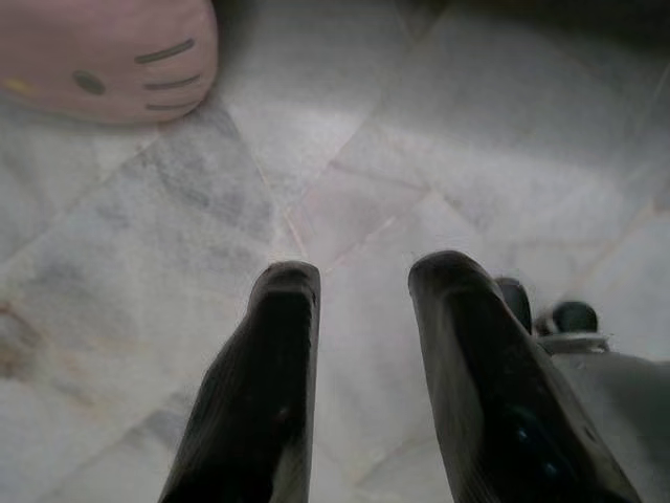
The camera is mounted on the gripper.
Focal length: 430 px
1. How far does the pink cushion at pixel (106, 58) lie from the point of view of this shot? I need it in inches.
about 18.6 inches
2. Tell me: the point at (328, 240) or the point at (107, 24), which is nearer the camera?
the point at (107, 24)
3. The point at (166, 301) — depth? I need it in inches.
about 24.9 inches
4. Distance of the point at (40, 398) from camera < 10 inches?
no
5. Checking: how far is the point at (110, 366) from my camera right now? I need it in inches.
about 25.2 inches
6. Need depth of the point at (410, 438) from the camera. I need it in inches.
about 24.5 inches
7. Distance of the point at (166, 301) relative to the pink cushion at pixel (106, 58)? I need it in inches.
about 13.1 inches
